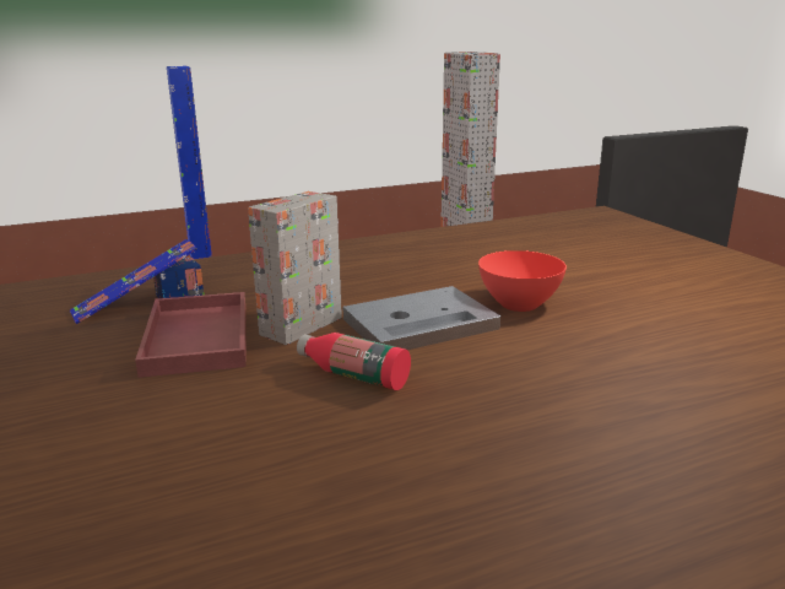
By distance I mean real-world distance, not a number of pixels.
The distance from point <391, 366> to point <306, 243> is 25.8 cm.
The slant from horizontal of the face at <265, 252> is 90 degrees.
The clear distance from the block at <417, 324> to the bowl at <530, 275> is 3.0 cm.
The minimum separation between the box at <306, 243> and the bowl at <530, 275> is 23.6 cm.
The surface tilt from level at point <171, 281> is 90 degrees.
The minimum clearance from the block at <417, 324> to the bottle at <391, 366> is 4.3 cm.
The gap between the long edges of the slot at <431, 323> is 3.5 cm.
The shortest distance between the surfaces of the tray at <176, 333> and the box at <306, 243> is 2.1 cm.
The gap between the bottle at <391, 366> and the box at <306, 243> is 6.0 cm.
